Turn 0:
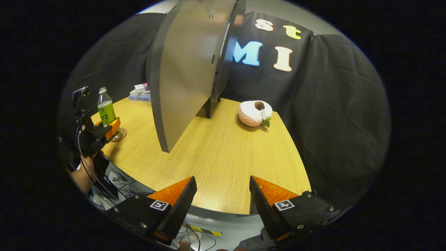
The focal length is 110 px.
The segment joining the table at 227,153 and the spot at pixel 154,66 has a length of 30.9 centimeters.
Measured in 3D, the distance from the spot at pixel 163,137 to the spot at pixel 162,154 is 17.5 centimeters.
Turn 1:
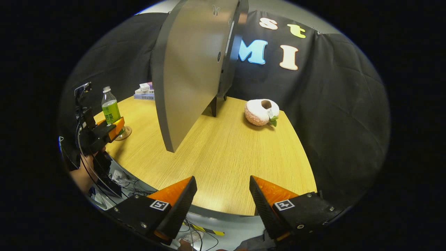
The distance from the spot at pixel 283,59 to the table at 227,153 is 88.8 centimeters.
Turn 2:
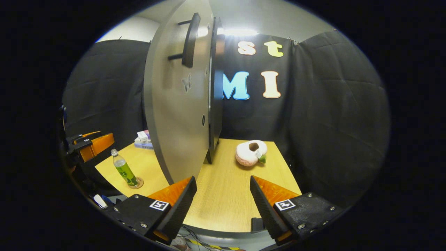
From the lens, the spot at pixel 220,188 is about 37.9 centimeters away.
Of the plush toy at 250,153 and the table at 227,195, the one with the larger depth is the plush toy.
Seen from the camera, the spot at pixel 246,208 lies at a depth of 28.2 centimeters.
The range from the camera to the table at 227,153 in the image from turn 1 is 32.2 centimeters.
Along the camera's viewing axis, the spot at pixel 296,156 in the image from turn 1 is 33.9 centimeters out.
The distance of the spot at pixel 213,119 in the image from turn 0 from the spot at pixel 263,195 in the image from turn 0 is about 42.7 centimeters.
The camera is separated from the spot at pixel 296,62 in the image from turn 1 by 59.3 centimeters.
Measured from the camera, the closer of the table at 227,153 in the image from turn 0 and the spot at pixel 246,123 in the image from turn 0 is the table at 227,153 in the image from turn 0.
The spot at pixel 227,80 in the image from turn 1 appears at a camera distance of 44.3 centimeters.
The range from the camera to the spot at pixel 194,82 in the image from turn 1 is 17.6 centimeters.
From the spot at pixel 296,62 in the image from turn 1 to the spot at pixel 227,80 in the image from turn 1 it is 69.1 centimeters.
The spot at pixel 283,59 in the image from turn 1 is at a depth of 61.9 centimeters.
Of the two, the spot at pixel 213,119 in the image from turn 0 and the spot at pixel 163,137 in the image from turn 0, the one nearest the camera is the spot at pixel 163,137 in the image from turn 0.
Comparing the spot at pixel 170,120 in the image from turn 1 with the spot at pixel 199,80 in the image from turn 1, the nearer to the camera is the spot at pixel 170,120 in the image from turn 1.
